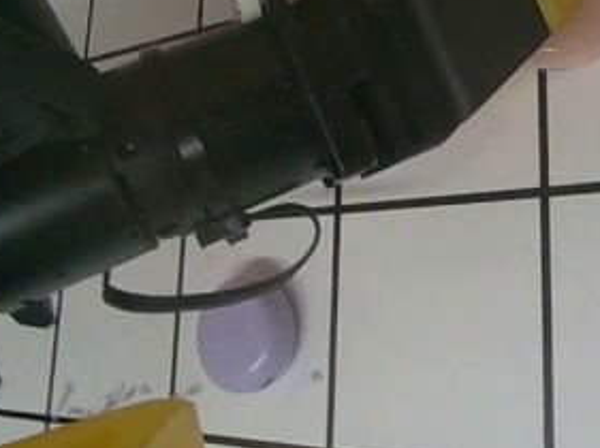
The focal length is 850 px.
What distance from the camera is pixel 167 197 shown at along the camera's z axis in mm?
222

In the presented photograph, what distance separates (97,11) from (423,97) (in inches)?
13.35

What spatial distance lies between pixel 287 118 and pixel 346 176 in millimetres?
22

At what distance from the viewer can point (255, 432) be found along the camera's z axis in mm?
389

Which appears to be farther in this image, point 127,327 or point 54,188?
point 127,327

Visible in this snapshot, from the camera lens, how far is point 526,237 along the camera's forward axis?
30.5 centimetres

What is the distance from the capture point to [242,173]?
22.4 centimetres

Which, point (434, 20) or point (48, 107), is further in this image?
point (434, 20)

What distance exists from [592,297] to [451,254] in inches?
2.40

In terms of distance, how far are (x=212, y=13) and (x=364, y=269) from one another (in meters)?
0.171

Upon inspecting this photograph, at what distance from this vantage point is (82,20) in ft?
1.728

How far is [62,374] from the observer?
1.613 ft

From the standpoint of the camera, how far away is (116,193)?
0.217 metres

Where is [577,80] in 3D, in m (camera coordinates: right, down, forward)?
(0.102, -0.053, 0.296)

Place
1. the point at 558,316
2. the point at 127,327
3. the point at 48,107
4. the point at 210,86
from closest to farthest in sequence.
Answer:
the point at 48,107 → the point at 210,86 → the point at 558,316 → the point at 127,327

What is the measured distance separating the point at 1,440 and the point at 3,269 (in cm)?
33.3

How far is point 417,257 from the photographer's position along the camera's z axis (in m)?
0.338

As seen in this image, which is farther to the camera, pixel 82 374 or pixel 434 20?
pixel 82 374

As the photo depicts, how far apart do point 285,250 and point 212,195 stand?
0.167m

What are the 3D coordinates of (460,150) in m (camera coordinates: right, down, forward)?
(0.063, -0.029, 0.330)

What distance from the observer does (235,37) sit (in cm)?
22.6

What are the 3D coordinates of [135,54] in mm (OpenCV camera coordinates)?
(-91, -96, 485)

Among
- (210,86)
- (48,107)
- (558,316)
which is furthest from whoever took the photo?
(558,316)
